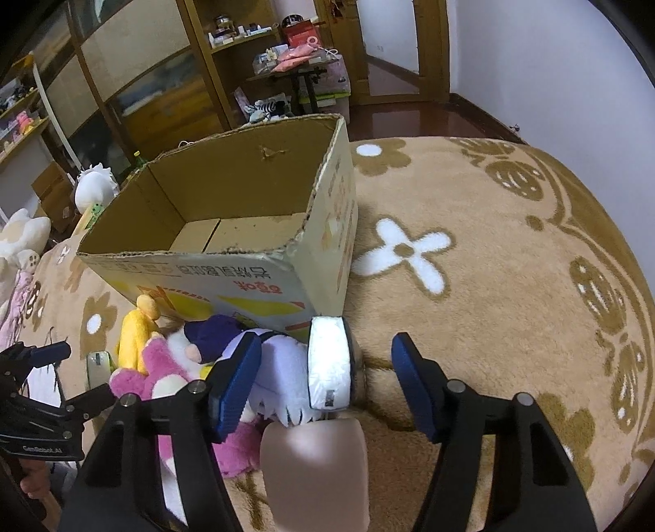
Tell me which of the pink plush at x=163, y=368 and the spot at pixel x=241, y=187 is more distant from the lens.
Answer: The spot at pixel x=241, y=187 is farther.
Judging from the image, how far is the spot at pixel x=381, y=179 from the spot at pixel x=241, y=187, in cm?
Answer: Estimated: 16.2cm.
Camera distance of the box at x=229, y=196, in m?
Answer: Depth: 0.263m.
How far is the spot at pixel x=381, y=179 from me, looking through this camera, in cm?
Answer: About 28.3cm from the camera.
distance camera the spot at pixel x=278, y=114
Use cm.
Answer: The spot at pixel x=278, y=114 sits about 112.1cm away.
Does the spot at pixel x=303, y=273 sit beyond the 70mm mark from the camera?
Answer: yes
